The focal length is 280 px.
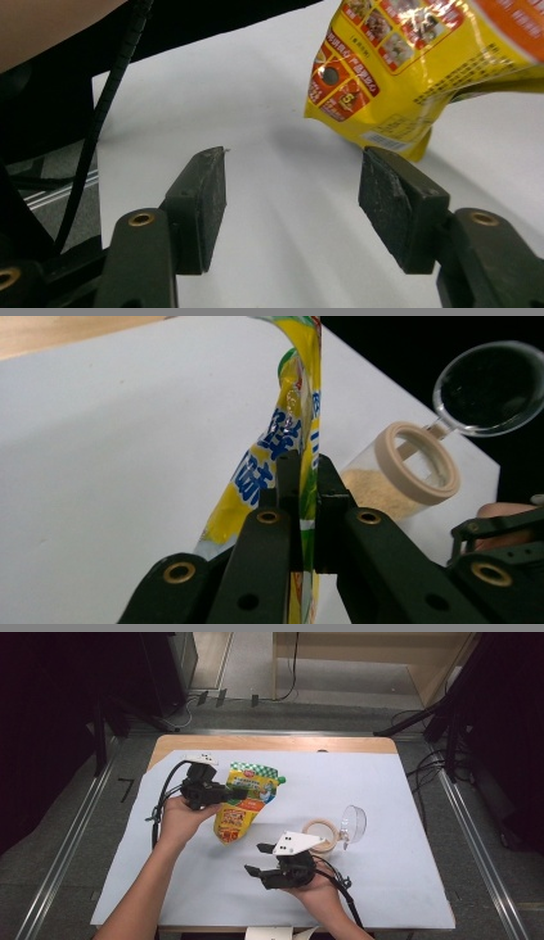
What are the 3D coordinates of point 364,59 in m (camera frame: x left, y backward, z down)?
(-0.049, -0.147, -0.050)

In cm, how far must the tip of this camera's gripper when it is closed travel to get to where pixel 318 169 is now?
10.7

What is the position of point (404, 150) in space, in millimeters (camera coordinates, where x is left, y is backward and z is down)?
(-86, -179, -2)

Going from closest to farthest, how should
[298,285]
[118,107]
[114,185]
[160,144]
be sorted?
1. [298,285]
2. [114,185]
3. [160,144]
4. [118,107]

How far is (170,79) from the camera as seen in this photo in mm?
335

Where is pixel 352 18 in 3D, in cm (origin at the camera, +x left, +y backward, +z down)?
(-4.2, -14.4, -7.0)

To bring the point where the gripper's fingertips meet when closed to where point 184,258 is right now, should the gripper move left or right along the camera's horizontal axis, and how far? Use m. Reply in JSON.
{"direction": "left", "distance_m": 0.032}

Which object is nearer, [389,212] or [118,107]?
[389,212]

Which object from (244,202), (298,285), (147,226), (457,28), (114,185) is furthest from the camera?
(114,185)

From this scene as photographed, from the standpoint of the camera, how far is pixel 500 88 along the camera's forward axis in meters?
0.132

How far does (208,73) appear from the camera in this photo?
1.085 ft

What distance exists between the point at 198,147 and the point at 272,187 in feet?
0.276

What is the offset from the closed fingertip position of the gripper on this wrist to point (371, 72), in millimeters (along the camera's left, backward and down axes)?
(-44, -34, -49)

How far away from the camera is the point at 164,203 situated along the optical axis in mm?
70

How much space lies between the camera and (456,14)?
0.391 feet

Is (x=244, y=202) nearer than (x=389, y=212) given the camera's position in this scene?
No

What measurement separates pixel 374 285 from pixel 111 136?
267 millimetres

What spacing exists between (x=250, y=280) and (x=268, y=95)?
18.2 cm

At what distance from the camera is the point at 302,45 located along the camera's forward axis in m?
0.346

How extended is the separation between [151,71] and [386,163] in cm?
34.5

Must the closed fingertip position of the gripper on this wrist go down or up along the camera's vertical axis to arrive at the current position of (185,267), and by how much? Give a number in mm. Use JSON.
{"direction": "down", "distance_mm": 24}

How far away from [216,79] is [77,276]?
0.936 feet

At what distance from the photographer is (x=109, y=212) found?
0.711 feet

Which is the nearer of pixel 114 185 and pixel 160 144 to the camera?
pixel 114 185

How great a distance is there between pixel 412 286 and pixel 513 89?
0.366 ft

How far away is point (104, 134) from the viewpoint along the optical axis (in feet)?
0.933

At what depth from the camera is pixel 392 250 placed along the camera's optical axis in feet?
0.268
